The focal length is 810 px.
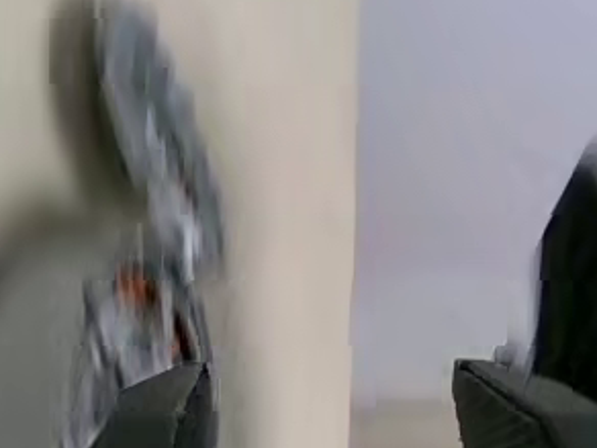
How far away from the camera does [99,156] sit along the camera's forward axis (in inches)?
9.25

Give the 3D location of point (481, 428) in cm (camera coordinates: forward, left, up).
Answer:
(9.5, -2.2, -2.4)

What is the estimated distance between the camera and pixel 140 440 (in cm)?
7.4

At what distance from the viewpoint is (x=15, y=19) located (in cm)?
20.0

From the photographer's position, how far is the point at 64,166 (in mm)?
216

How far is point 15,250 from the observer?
18.9 centimetres

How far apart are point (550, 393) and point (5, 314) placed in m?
0.12

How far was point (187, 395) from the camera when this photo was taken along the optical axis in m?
0.09

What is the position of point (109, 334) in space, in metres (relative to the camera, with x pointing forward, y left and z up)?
(0.193, 0.046, -0.027)

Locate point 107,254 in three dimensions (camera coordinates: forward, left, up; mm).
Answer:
(208, 50, -8)

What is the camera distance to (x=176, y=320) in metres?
0.23

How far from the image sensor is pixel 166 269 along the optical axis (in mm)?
237

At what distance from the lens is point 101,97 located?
240mm
